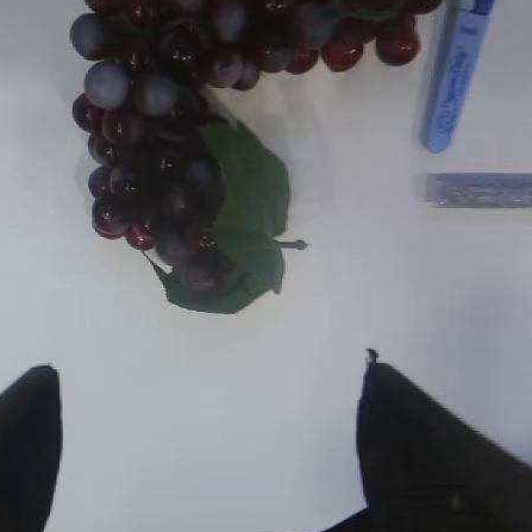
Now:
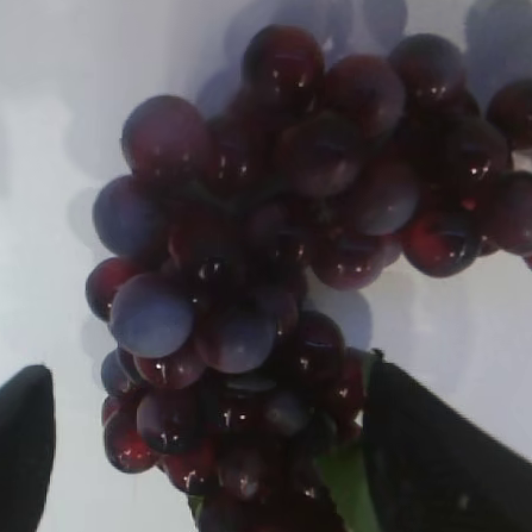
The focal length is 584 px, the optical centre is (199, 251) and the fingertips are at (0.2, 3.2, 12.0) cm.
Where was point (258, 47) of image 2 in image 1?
out of view
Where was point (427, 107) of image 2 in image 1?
out of view
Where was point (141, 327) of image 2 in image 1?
[99, 81]
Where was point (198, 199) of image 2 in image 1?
[127, 28]
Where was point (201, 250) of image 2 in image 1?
[131, 49]
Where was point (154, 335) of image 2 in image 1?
[107, 85]
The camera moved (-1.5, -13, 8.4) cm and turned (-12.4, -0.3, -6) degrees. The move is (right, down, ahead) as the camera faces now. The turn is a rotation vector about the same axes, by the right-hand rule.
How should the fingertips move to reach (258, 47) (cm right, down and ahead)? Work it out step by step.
In image 1: out of view, so can't triangulate
Estimated depth: about 12.5 cm
Right of the camera = (x - centre x) * depth / focal length = (258 - 199) * 12.5 / 584 = 1.3 cm
Down from the camera = (y - centre y) * depth / focal length = (47 - 251) * 12.5 / 584 = -4.4 cm
Offset = (right, down, depth) - fingertips = (1.3, -4.4, 12.5) - (0.2, 3.2, 12.0) = (1.1, -7.6, 0.5) cm
Is that point where the fingertips would close? no
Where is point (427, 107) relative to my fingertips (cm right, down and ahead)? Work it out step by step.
In image 1: out of view, so can't triangulate
Estimated depth: about 13.7 cm
Right of the camera = (x - centre x) * depth / focal length = (427 - 199) * 13.7 / 584 = 5.3 cm
Down from the camera = (y - centre y) * depth / focal length = (107 - 251) * 13.7 / 584 = -3.4 cm
Offset = (right, down, depth) - fingertips = (5.3, -3.4, 13.7) - (0.2, 3.2, 12.0) = (5.1, -6.6, 1.7) cm
Is that point where the fingertips would close? no
